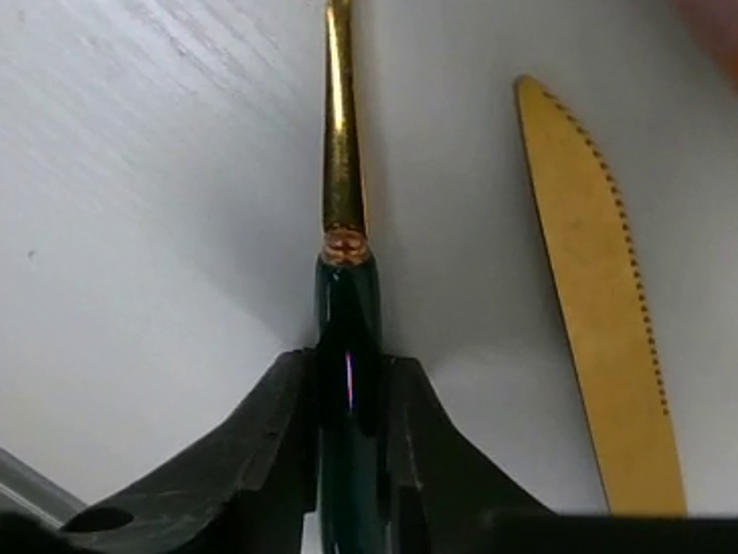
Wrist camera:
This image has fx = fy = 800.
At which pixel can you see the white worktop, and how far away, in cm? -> [19, 57], 12.9cm
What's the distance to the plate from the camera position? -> I'd need a view that shows the plate, and this one doesn't.
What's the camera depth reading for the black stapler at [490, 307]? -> No black stapler in view, so I can't say.
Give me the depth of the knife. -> 13.4cm or so.
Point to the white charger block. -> This photo doesn't show any white charger block.
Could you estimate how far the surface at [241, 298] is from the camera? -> About 14.8cm.
